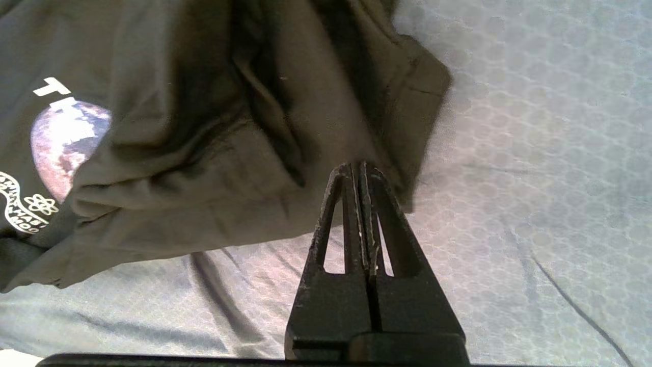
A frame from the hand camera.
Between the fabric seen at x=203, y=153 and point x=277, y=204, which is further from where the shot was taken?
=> Point x=277, y=204 is deeper.
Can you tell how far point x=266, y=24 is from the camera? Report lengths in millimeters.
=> It's about 126mm away.
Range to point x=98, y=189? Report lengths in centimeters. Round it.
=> Point x=98, y=189 sits about 14cm away.
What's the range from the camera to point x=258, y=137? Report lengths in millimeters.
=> Approximately 128mm.
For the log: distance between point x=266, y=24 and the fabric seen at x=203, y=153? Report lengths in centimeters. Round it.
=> I get 6cm.
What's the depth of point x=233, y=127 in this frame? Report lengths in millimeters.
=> It's roughly 129mm from the lens.
